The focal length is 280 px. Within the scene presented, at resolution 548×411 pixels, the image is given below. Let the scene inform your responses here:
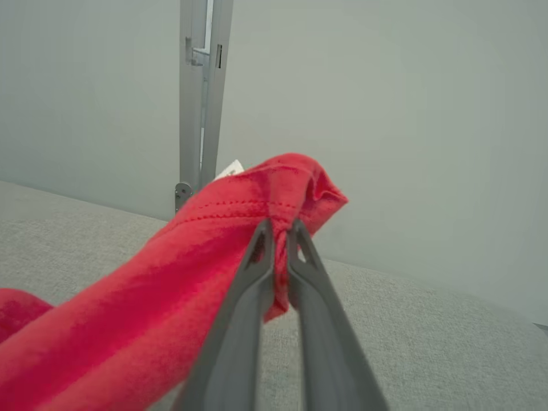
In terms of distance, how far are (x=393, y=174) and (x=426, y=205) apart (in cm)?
9.9

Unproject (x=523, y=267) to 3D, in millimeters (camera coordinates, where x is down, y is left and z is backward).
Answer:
(136, -547, -607)

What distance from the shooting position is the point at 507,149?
47.8 cm

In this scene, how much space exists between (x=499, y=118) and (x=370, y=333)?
43.5 centimetres

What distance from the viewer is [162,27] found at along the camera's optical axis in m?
0.42

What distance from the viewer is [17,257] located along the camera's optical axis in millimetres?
222

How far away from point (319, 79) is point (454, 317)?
1.225 ft

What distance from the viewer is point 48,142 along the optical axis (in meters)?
0.56

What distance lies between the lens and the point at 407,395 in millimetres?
200

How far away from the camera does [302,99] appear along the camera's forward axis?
1.543 ft

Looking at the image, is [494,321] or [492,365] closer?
[492,365]

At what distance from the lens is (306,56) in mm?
433

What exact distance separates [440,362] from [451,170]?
1.271 ft

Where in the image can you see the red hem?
(270, 194)

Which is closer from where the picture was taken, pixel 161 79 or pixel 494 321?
pixel 494 321

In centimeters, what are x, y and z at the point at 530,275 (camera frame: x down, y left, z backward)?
(15.6, -57.3, -61.7)

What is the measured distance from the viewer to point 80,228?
0.27 metres

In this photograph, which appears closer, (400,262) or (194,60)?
(194,60)

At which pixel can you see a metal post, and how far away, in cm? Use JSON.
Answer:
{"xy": [195, 103], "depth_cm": 48.9}
